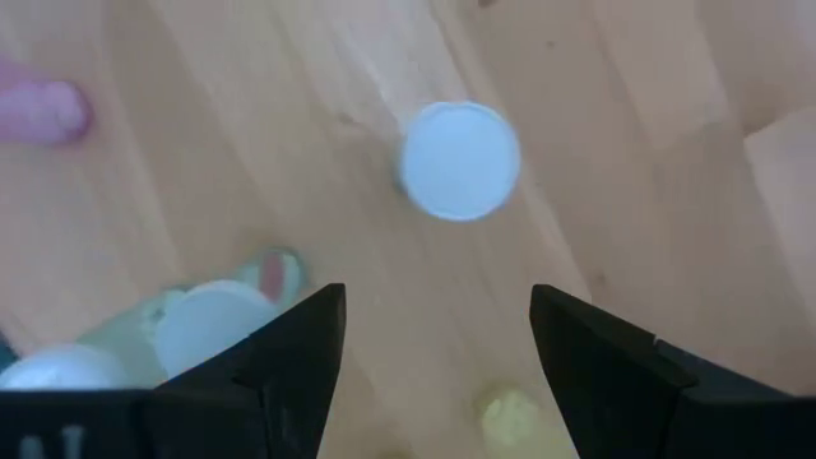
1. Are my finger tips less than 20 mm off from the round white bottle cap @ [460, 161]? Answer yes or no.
No
